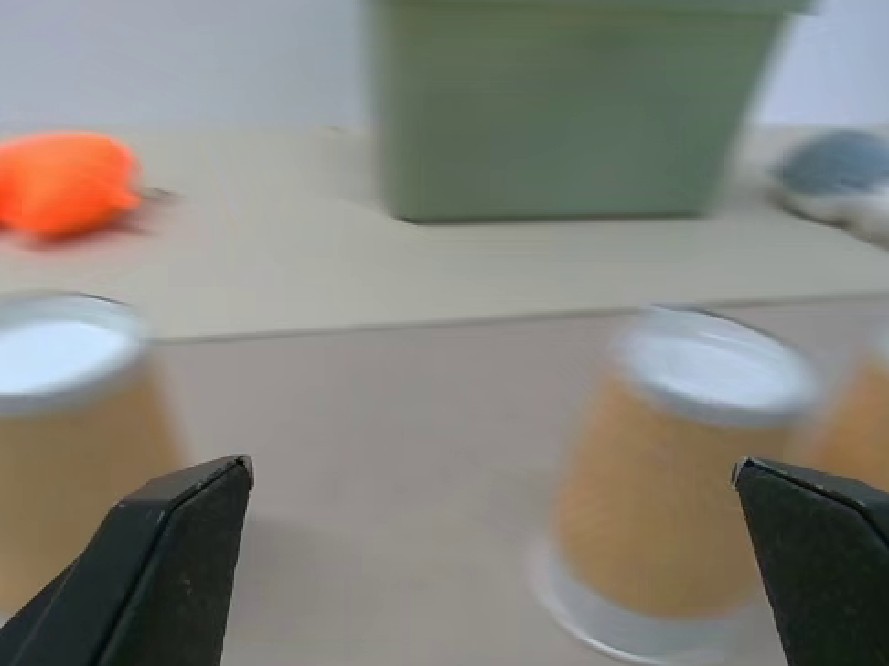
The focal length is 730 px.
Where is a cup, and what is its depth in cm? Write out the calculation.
Position in the image: (648, 575)
Edge pixels: (622, 658), (725, 318)
Size in pixels = √((725 − 622)² + (658 − 318)²) = 355 px
Physical size ≈ 10.4 cm
Distance from the camera = focal length × physical size ÷ size in pixels = 730 × 10.4 ÷ 355 = 21.4 cm
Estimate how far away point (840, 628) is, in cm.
7.8
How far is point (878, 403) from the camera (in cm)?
20.0
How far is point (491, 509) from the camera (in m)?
0.264
